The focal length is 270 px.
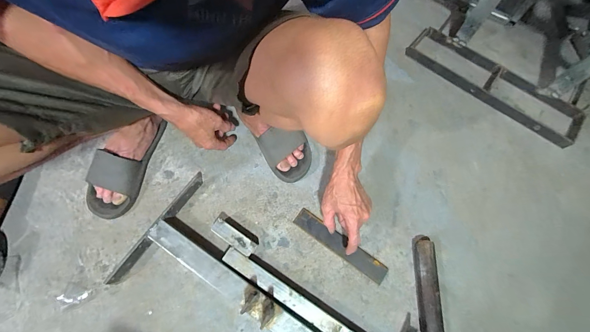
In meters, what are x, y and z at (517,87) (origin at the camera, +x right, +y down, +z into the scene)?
(0.618, -0.218, 0.736)

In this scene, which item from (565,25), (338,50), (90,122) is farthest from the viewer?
(565,25)

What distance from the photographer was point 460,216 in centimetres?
58.6

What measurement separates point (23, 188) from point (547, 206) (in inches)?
45.27

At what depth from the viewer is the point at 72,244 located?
1.759 feet

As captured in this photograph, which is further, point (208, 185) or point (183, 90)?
point (208, 185)

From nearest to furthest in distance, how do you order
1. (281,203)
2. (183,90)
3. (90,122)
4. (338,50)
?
(338,50) → (90,122) → (183,90) → (281,203)

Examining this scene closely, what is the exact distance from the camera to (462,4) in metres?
0.847

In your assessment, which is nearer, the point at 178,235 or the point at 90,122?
the point at 90,122

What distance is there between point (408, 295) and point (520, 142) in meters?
0.478

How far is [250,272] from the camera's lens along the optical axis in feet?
1.623

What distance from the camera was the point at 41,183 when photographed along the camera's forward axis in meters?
0.576

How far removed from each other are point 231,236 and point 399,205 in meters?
0.366

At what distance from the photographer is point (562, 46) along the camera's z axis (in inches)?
32.40

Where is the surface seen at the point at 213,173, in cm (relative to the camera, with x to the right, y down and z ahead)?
(-18.5, 1.7, 60.0)

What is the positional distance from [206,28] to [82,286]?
539mm

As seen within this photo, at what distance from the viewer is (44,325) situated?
47.9cm

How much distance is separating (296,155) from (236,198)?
0.533 ft

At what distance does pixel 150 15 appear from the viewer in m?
0.234

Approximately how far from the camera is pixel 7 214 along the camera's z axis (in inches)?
21.30

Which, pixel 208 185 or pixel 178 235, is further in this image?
pixel 208 185

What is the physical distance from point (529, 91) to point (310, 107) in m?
0.809

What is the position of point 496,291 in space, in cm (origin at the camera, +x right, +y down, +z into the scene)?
(40.7, 25.5, 53.7)
